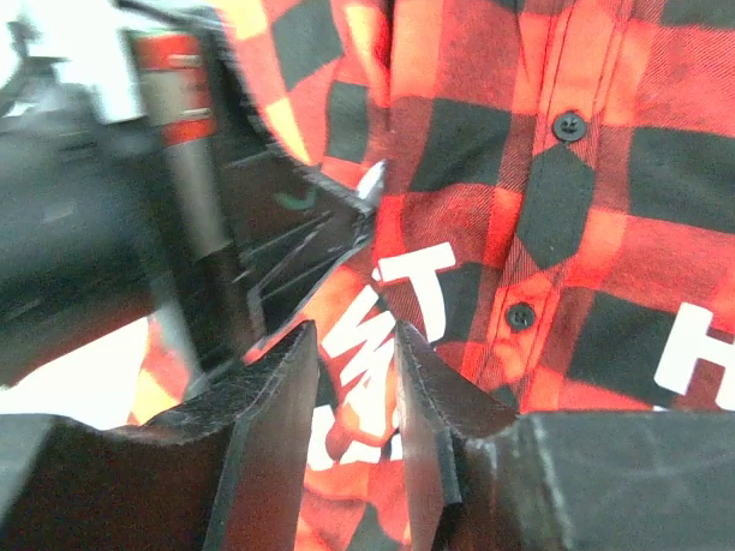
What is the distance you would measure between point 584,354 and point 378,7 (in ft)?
0.531

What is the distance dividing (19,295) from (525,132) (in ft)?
0.577

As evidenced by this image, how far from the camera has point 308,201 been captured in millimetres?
161

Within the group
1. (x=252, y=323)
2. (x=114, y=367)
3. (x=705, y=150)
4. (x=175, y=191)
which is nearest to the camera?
(x=175, y=191)

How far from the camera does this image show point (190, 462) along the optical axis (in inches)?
2.16

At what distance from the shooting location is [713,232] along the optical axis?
0.543ft

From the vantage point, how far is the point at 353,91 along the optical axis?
0.729 ft

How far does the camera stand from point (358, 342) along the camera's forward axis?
241 millimetres

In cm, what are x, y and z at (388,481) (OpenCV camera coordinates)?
(1.1, 10.6, 24.1)

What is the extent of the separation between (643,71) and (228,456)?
0.615ft

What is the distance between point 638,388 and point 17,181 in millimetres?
196

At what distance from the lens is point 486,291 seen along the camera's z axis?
210 mm

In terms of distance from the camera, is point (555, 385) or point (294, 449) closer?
point (294, 449)

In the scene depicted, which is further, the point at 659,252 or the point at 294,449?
the point at 659,252

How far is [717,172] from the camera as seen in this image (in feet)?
0.535

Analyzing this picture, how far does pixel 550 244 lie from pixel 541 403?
0.067 meters

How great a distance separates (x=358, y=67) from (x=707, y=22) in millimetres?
136

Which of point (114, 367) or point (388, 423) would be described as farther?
point (114, 367)

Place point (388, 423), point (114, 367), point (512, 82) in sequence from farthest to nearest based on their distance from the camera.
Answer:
1. point (114, 367)
2. point (388, 423)
3. point (512, 82)

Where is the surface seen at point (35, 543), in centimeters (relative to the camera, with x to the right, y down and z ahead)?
(-2.5, 2.0, 3.6)

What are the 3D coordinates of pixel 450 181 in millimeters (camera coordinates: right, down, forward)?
(34, -38, 190)

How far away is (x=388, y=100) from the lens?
0.640 ft

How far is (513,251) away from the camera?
0.185m
